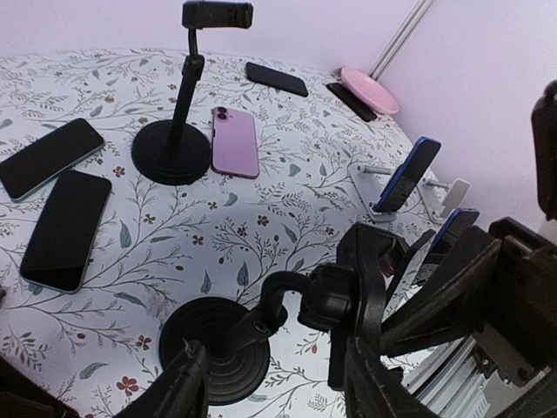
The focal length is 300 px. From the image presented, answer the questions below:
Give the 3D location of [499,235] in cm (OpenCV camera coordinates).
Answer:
(11.8, 1.6, 12.6)

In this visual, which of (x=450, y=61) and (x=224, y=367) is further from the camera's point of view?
(x=450, y=61)

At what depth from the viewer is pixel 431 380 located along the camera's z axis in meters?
0.344

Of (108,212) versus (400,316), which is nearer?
(400,316)

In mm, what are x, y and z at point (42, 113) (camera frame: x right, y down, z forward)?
(-343, -134, 329)

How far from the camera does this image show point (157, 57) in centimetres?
50.8

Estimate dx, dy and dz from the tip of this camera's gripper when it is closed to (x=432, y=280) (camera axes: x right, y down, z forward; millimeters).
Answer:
(70, -18, 24)

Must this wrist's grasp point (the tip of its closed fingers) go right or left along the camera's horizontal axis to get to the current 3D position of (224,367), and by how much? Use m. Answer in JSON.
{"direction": "left", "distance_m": 0.050}

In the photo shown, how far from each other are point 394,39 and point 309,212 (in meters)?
0.666

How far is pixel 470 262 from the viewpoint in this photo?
11.3cm

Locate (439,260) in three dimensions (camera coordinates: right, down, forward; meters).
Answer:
(0.239, 0.082, 0.383)

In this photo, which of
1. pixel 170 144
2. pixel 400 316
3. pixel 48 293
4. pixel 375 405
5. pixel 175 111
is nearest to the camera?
pixel 375 405

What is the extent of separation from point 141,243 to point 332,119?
47.5 centimetres

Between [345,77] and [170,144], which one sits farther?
[345,77]

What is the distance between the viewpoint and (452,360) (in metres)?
0.378

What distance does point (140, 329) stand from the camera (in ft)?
0.823

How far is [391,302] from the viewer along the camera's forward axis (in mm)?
279

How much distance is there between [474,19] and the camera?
0.547m

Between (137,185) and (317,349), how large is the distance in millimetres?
291

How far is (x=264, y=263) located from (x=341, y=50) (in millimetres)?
652

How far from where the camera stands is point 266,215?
0.396 metres

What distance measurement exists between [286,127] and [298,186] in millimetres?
138

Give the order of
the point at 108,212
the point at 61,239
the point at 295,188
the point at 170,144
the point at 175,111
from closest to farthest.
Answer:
the point at 61,239 → the point at 108,212 → the point at 175,111 → the point at 170,144 → the point at 295,188

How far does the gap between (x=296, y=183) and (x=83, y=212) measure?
304 mm

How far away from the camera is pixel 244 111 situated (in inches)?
20.00

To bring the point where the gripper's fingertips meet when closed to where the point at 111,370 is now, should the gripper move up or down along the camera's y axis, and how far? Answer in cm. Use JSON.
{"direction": "down", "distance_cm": 10.1}

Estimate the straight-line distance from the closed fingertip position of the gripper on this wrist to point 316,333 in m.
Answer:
0.256
